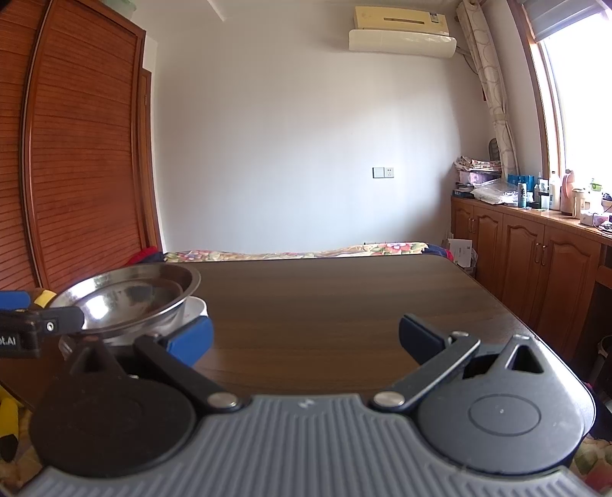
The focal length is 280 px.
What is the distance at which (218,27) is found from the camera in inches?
73.57

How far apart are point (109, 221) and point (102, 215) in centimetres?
6.0

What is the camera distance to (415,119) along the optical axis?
2002 millimetres

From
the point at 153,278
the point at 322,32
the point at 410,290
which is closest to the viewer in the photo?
the point at 153,278

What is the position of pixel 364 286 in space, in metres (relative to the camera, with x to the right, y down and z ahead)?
(0.079, 0.050, 0.409)

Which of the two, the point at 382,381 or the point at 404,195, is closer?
the point at 382,381

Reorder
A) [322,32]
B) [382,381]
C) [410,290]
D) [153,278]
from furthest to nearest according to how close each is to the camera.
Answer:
1. [322,32]
2. [410,290]
3. [153,278]
4. [382,381]

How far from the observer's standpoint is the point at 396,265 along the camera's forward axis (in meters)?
0.49

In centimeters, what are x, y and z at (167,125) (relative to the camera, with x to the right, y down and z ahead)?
(-127.0, -112.8, 212.3)

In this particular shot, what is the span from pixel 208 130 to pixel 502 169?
7.694 ft

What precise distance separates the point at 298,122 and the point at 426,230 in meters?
1.35

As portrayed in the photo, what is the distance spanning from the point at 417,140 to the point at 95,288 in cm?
231.4

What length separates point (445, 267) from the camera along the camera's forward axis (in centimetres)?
45.6

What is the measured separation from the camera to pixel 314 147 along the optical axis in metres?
2.12

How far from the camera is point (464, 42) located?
1697 millimetres

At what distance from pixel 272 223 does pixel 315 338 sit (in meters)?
2.06

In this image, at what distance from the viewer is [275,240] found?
2.32 m

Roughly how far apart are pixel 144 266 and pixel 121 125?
1.28 m

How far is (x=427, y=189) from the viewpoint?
2.13 m

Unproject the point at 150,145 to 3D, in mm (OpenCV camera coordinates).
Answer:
(-1419, -947, 2109)

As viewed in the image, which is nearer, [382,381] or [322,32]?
[382,381]

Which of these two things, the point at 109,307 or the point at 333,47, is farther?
the point at 333,47

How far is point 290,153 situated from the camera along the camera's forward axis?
214.2 cm
